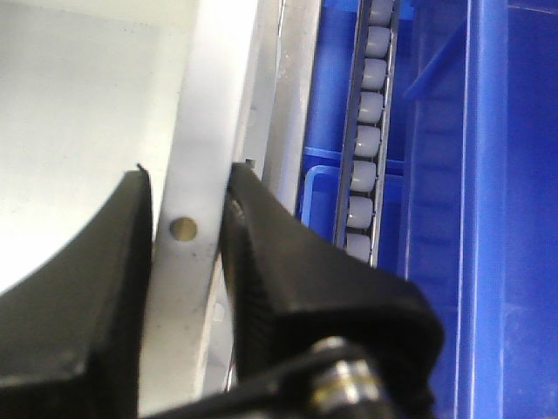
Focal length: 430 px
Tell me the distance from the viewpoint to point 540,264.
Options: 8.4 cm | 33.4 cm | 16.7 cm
33.4 cm
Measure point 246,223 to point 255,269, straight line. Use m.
0.017 m
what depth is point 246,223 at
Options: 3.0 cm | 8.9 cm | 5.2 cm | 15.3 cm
8.9 cm
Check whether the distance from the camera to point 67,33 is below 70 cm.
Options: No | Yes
Yes
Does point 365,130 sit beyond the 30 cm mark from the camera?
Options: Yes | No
Yes
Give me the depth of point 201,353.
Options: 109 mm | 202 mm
109 mm
